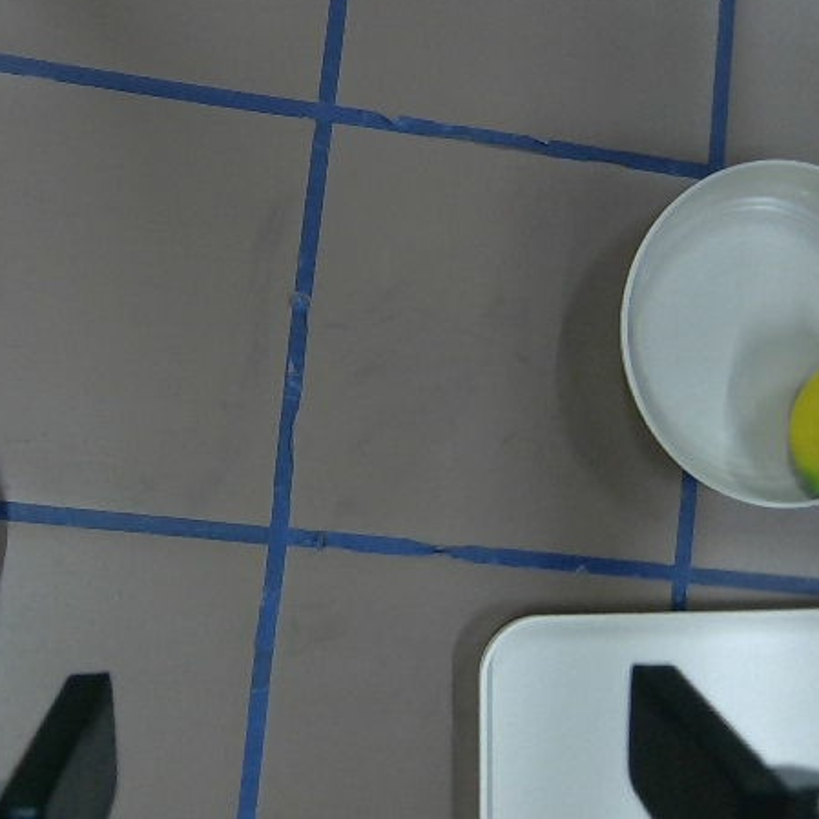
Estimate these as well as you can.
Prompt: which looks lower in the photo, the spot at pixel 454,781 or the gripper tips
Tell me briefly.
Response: The spot at pixel 454,781 is lower in the photo.

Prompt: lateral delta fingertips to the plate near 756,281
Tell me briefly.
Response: Something like 25.3 cm right.

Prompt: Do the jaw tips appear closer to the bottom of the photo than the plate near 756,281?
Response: Yes.

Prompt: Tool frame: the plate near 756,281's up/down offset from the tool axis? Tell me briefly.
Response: That's 7.8 cm up, gripper frame.

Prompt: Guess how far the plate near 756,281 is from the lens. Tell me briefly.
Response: It's roughly 49.7 cm from the lens.

